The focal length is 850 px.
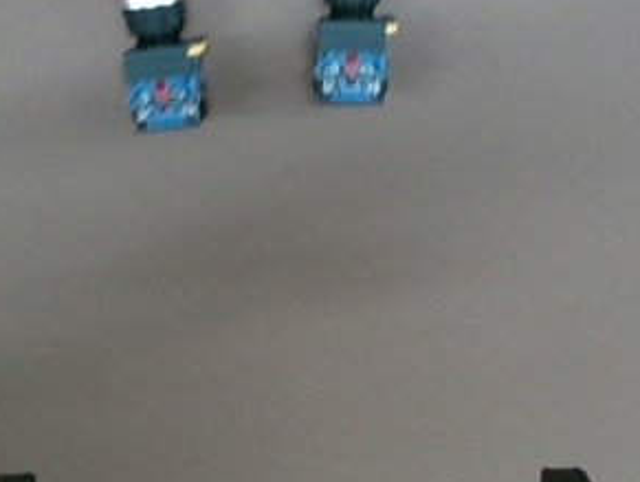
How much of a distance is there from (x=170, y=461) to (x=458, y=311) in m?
0.19

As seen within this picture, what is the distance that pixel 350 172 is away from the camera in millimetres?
449

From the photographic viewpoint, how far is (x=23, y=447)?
504 mm

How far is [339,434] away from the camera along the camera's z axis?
0.50 metres

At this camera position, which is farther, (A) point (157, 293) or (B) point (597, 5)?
(A) point (157, 293)

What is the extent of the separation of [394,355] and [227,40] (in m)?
0.20

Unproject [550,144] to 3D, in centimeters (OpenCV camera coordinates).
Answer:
(12.1, -5.1, 44.1)

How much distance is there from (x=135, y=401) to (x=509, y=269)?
22.3 cm

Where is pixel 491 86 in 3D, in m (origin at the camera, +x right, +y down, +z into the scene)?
(0.089, -0.080, 0.433)

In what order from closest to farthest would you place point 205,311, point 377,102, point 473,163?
point 377,102 < point 473,163 < point 205,311

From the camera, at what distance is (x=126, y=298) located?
0.47 metres

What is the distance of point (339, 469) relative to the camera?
19.87 inches

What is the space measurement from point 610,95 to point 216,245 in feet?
0.73

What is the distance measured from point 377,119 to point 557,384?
0.602ft

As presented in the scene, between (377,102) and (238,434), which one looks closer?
(377,102)

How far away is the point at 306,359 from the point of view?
48.3cm

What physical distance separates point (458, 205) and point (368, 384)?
0.376ft

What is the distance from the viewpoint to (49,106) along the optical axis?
44.1cm

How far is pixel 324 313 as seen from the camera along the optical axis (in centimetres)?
47.4

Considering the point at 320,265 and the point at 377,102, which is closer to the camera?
the point at 377,102

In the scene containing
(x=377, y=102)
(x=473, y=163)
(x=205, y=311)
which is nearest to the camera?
(x=377, y=102)

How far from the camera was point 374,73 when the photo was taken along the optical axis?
40.6cm

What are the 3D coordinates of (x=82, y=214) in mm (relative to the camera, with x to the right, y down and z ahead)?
(-127, -15, 459)
